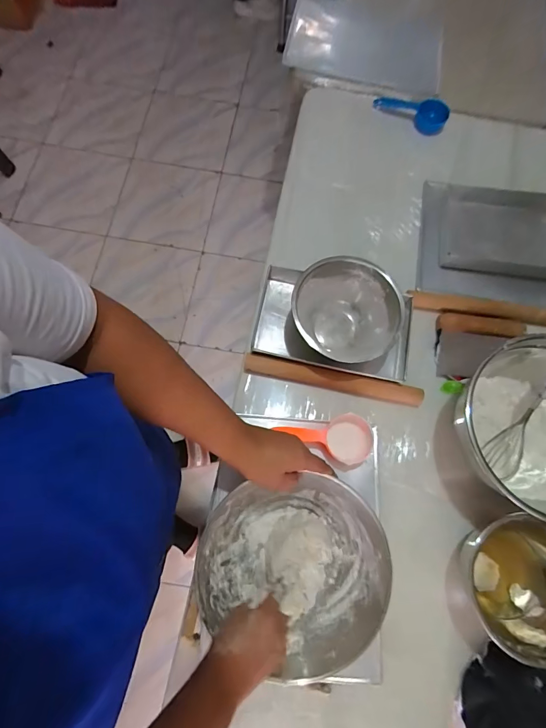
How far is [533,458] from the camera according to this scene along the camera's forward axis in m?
0.583

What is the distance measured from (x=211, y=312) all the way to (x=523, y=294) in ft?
3.376

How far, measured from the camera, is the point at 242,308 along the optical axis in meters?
1.463

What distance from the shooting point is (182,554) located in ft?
3.864

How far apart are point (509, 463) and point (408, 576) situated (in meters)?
0.235

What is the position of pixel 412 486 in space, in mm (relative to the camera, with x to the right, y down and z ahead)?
(224, 197, 590)

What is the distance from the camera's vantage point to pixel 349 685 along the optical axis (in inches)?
19.94

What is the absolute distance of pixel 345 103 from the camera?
804 millimetres

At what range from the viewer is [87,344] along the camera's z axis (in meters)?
0.349

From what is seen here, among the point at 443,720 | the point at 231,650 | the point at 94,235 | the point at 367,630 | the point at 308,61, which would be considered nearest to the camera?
the point at 231,650

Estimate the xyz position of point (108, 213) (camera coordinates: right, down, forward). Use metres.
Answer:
(-0.713, -0.649, 1.583)

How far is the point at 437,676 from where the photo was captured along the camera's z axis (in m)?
0.516

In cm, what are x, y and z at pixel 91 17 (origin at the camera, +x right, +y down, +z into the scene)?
(-90.7, -173.4, 183.3)

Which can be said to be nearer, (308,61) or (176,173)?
(308,61)

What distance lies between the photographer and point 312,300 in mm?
636

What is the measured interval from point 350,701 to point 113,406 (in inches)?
21.08

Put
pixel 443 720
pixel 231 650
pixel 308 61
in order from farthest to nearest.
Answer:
pixel 308 61 > pixel 443 720 > pixel 231 650

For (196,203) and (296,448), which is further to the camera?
(196,203)

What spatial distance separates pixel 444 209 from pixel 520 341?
332mm

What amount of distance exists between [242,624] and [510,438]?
46.7cm

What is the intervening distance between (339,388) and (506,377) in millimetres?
283

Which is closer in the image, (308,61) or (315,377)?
(315,377)

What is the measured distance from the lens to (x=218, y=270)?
58.55 inches
